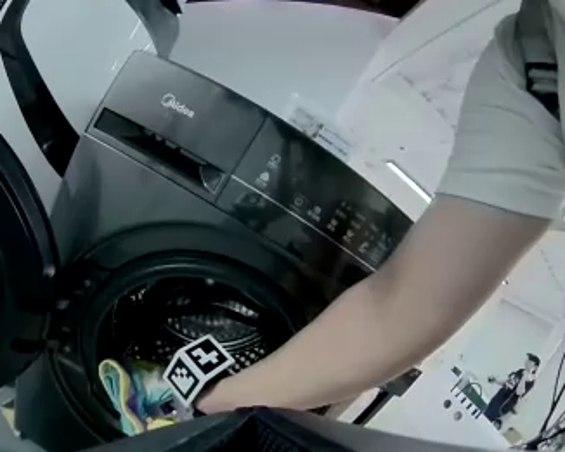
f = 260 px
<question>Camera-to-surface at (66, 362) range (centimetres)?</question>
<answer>31.5 cm.</answer>
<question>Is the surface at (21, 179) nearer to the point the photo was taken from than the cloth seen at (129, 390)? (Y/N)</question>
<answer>Y.</answer>
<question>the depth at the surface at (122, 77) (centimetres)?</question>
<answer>29.3 cm.</answer>
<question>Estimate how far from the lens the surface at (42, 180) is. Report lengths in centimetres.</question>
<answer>41.0 cm.</answer>
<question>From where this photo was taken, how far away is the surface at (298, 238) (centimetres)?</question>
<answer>34.1 cm.</answer>
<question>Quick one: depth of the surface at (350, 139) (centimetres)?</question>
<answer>48.6 cm.</answer>
